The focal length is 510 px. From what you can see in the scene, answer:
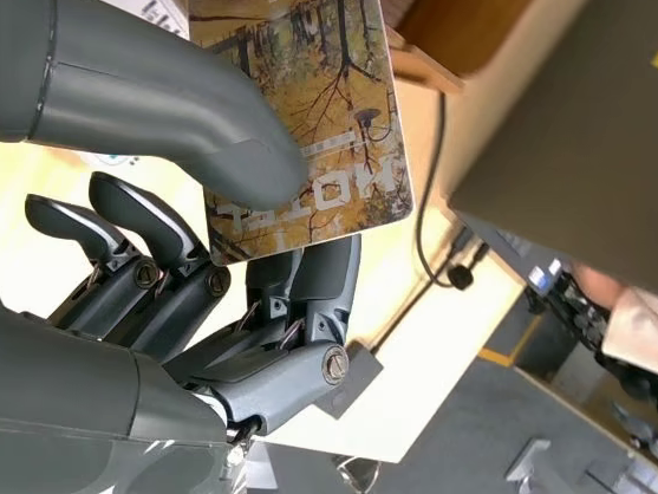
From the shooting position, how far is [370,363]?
0.49 metres

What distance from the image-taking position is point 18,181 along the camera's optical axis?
10.45 inches

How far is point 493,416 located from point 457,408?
1.306 ft

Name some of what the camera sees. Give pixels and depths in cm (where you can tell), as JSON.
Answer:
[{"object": "laptop", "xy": [647, 129], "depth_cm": 34.9}, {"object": "card", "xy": [312, 108]}]

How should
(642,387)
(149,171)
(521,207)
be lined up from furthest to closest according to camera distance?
(642,387), (521,207), (149,171)

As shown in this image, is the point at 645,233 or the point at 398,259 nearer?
the point at 645,233

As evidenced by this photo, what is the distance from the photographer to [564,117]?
413 millimetres

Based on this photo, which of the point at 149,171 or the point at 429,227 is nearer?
the point at 149,171

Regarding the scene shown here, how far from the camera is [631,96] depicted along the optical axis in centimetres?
37.2

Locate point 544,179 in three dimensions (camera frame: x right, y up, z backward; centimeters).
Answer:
(16.4, 5.2, -40.0)

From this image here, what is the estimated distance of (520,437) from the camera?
3242 millimetres

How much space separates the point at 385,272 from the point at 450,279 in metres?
0.08

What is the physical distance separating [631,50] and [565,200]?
128mm

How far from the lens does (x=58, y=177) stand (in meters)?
0.28

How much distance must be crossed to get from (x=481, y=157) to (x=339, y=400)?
0.26 m

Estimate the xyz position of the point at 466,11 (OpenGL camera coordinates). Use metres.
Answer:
(0.061, 0.106, -0.235)

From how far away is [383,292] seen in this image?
485mm

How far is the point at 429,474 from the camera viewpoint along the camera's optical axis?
9.049 feet
